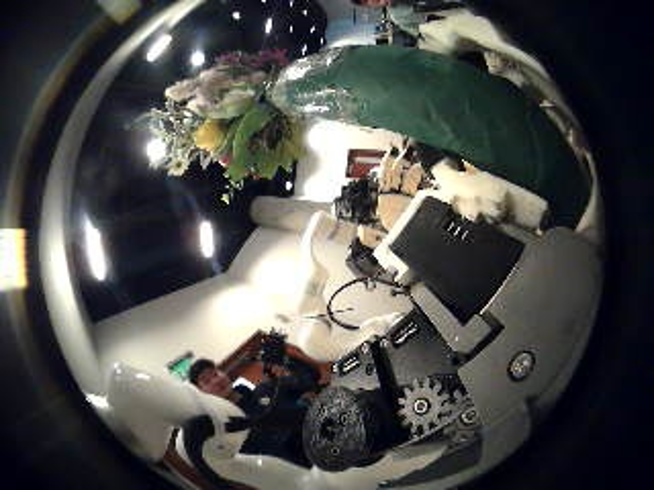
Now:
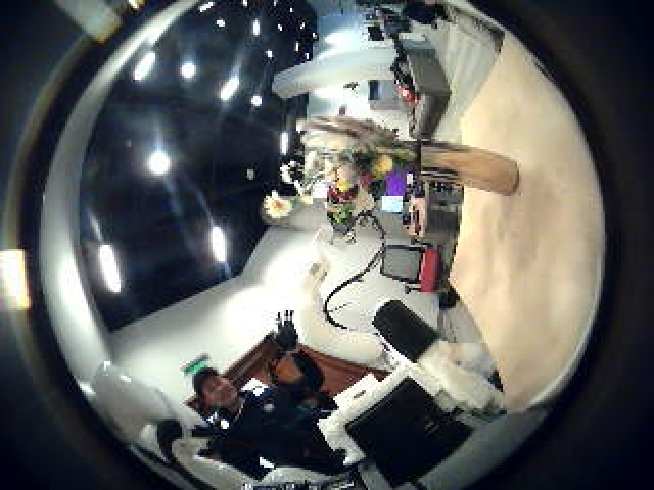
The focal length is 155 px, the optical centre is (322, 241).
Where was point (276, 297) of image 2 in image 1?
[263, 296]
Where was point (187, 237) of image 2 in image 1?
[173, 231]
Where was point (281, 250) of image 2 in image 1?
[268, 249]
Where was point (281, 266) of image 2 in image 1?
[268, 266]
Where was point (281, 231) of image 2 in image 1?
[269, 231]
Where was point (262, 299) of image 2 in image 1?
[249, 298]
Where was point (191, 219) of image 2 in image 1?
[179, 213]
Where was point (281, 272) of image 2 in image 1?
[268, 272]
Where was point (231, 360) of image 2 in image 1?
[216, 359]
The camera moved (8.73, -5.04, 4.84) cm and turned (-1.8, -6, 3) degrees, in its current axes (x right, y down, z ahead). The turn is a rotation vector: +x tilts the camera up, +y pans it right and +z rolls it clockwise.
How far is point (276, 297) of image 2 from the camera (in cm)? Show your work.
Same point in image 1: (263, 296)
Lens distortion: small
Without the rotation = (263, 296) rotated by (1.8, 6, -3) degrees = (284, 291)
Shift in x = 284 - 276 = 8 px, too small to triangulate
Depth by eye ~ 236.0 cm
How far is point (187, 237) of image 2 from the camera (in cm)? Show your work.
Same point in image 1: (173, 231)
Lens distortion: too large to triangulate
Depth by eye ~ 211.3 cm
